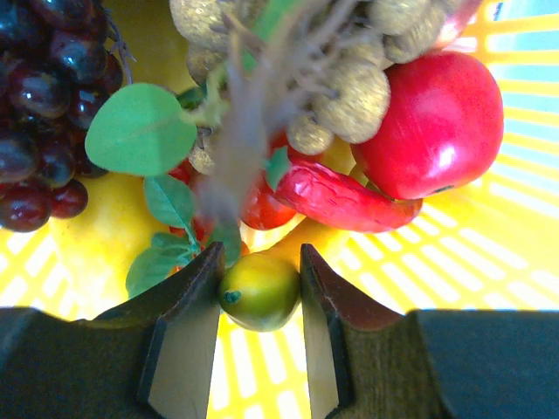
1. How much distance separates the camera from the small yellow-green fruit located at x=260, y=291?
11.7 cm
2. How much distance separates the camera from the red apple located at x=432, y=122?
15.4 cm
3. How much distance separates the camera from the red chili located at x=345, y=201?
16.1 cm
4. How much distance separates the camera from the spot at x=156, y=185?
15.8 cm
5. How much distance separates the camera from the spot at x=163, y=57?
19.1 cm
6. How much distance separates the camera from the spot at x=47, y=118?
11.7 cm
